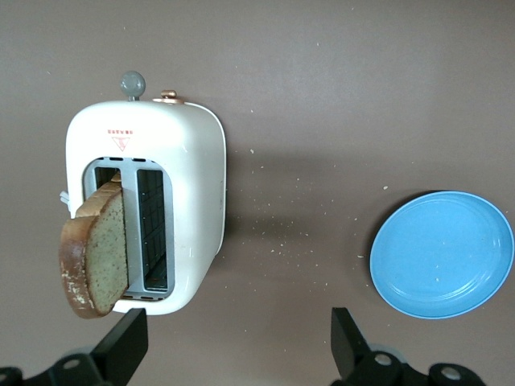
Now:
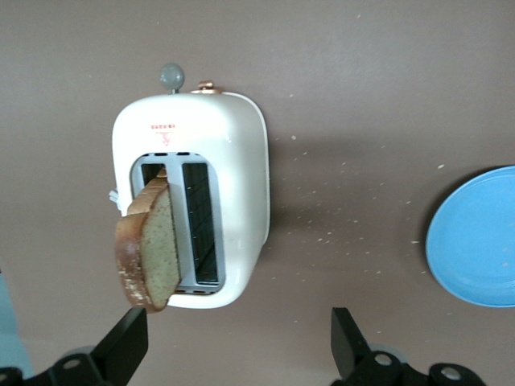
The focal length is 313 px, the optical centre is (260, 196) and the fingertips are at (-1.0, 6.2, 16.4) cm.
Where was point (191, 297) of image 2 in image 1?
[138, 303]
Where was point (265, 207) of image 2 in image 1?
[220, 217]
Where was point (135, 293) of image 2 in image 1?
[78, 296]
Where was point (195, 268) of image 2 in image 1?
[145, 274]
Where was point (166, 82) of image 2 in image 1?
[126, 89]
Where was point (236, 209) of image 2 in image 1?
[189, 217]
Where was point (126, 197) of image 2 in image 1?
[77, 199]
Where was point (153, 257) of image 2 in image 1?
[100, 261]
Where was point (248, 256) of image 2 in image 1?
[199, 264]
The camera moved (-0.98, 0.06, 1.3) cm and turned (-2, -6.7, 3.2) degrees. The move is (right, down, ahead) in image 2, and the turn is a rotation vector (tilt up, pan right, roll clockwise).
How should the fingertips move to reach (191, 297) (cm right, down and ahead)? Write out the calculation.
Same point in image 1: (138, 303)
Lens distortion: small
With the camera's turn undone = (138, 303) rotated by (2, 6.7, -3.2) degrees = (185, 293)
Disparity in x = 185 - 191 = -6 px, too small to triangulate
Depth ≈ 32.7 cm
Right of the camera = (x - centre x) · depth / focal length = (191 - 260) · 32.7 / 313 = -7.2 cm
Down from the camera = (y - centre y) · depth / focal length = (297 - 196) · 32.7 / 313 = 10.6 cm
From the fingertips = (right, down, depth) - fingertips = (-7.2, 10.6, 32.7) - (-1.0, 6.2, 16.4) = (-6.2, 4.4, 16.3) cm
Would closing now pinch that exact spot? no
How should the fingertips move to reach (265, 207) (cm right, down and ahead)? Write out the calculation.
Same point in image 1: (220, 217)
Lens distortion: small
With the camera's turn undone = (220, 217) rotated by (2, 6.7, -3.2) degrees = (258, 207)
Disparity in x = 258 - 265 = -7 px, too small to triangulate
Depth ≈ 41.1 cm
Right of the camera = (x - centre x) · depth / focal length = (265 - 260) · 41.1 / 313 = 0.7 cm
Down from the camera = (y - centre y) · depth / focal length = (207 - 196) · 41.1 / 313 = 1.4 cm
From the fingertips = (right, down, depth) - fingertips = (0.7, 1.4, 41.1) - (-1.0, 6.2, 16.4) = (1.7, -4.8, 24.7) cm
Would closing now pinch that exact spot? no
